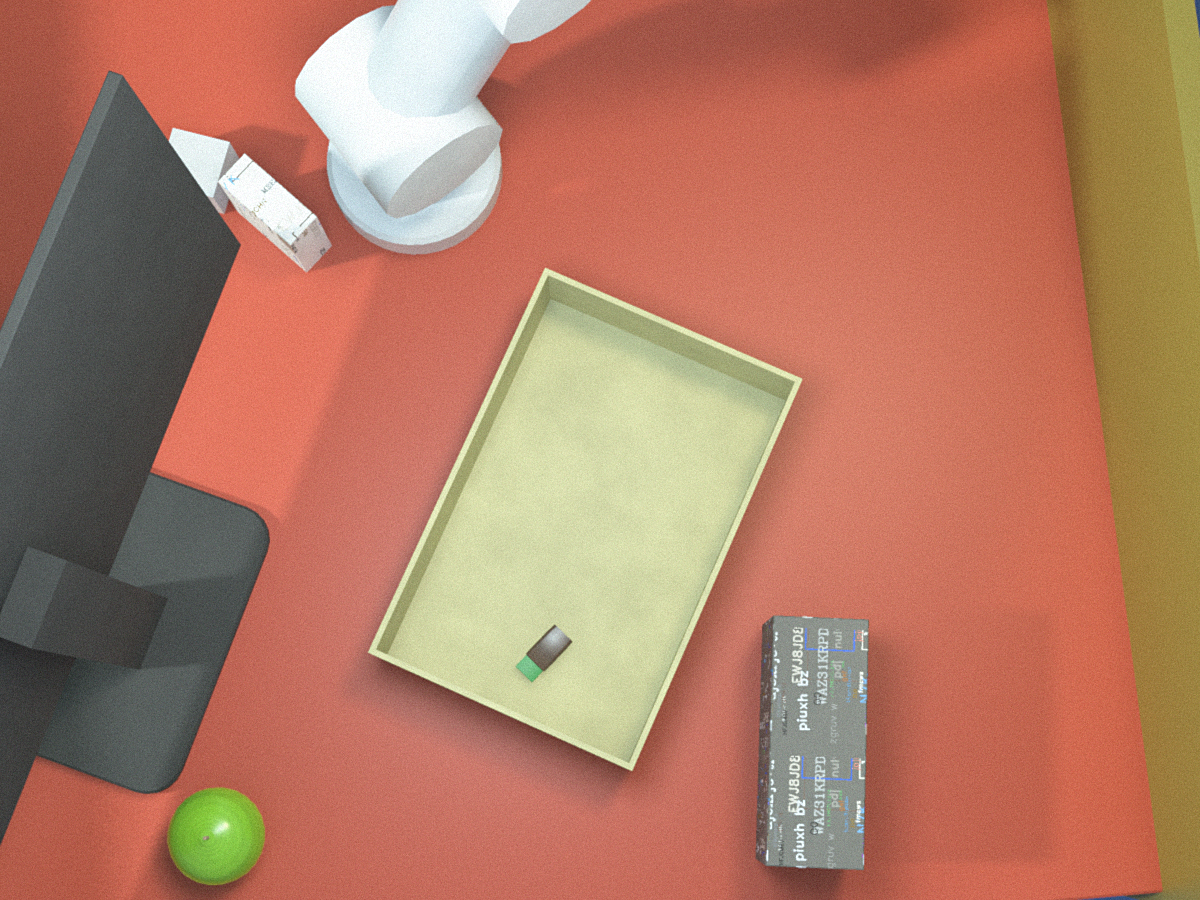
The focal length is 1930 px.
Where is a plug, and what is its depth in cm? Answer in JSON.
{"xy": [544, 653], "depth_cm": 140.0}
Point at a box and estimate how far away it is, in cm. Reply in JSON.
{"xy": [812, 742], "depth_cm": 130.6}
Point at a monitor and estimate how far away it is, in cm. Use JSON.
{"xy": [91, 462], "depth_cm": 121.0}
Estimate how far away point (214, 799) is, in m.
1.342
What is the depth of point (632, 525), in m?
1.422
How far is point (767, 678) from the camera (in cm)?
134.8
